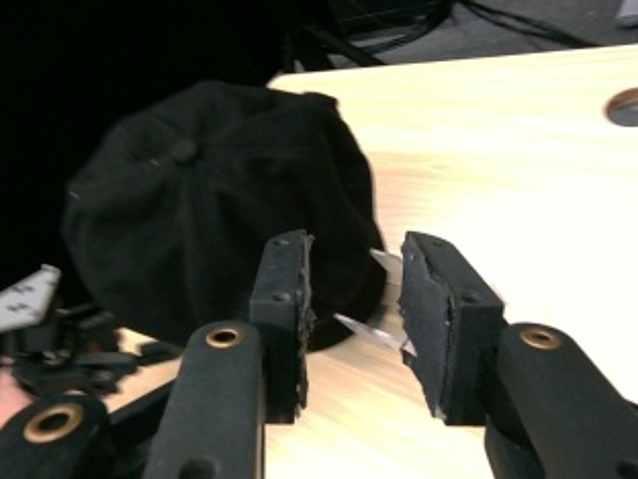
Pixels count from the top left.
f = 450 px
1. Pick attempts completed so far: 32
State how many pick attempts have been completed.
32 pick attempts
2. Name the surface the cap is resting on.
It is resting on a light wooden tabletop.
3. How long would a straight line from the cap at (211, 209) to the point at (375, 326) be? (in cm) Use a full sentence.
A string stretched from the cap at (211, 209) to the point at (375, 326) would measure 21.9 centimeters.
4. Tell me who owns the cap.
I can't tell from the photo who owns it.
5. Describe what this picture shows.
A black cap lies on a light wooden table in front of a dark two-fingered gripper, with part of another dark mechanical device at the left and cables in the background.
